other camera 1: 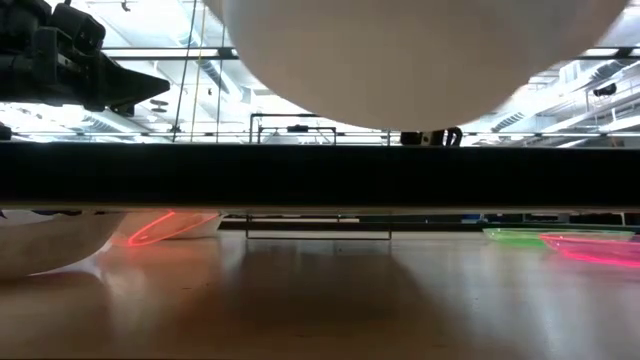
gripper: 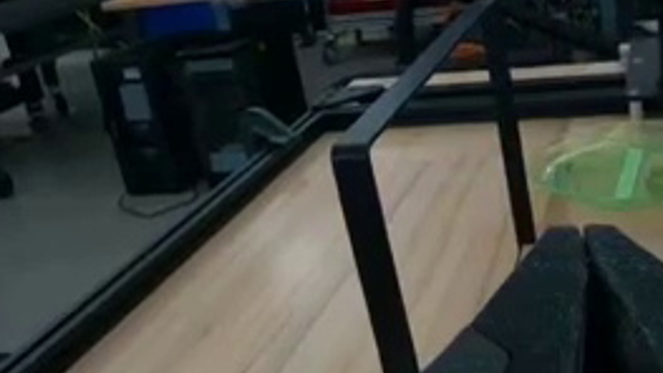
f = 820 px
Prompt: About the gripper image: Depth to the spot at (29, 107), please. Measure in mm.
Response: About 4583 mm.

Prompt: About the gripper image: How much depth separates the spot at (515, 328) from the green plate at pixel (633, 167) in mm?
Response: About 526 mm.

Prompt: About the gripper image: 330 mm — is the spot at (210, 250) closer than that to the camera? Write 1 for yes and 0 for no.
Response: 0

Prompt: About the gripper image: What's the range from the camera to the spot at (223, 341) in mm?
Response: About 494 mm.

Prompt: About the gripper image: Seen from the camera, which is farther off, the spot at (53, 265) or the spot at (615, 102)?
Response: The spot at (53, 265).

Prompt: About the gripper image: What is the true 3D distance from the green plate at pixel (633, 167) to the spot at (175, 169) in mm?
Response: About 3108 mm.

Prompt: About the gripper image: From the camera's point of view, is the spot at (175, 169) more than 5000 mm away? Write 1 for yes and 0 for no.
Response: 0

